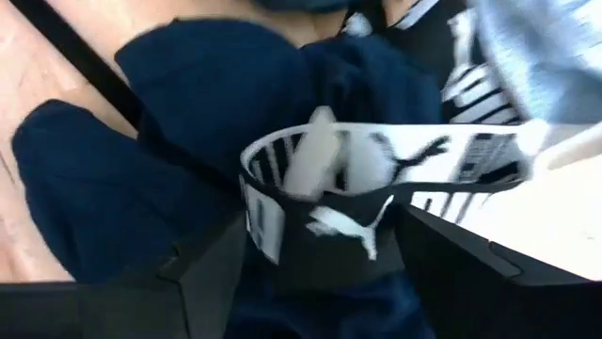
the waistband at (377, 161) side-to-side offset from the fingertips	1.8 cm to the right
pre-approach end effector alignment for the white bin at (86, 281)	Not found
